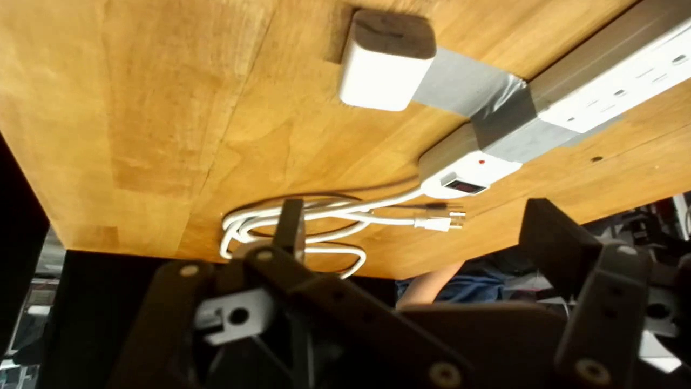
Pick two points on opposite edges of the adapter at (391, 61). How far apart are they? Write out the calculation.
True size ≈ 4.2 cm
Edges: (343, 55), (429, 66)
Size in pixels = √((429 - 343)² + (66 - 55)²) = 87 px
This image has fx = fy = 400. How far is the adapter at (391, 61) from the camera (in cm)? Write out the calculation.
Distance from the camera = focal length · true size / size in pixels = 400 · 4.2 / 87 = 19.3 cm
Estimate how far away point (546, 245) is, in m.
0.141
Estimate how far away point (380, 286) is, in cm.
80.1
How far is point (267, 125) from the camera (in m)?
0.280
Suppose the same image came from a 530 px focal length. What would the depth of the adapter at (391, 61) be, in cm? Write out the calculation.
Distance from the camera = focal length · true size / size in pixels = 530 · 4.2 / 87 = 25.6 cm
